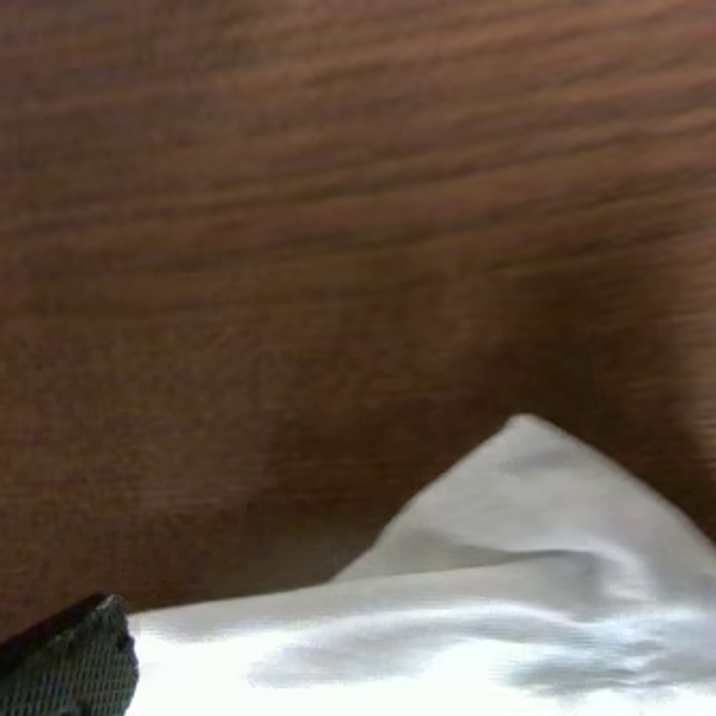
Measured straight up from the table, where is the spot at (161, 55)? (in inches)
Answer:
0.0
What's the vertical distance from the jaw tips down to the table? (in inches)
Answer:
0.6
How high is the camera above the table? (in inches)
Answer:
4.2
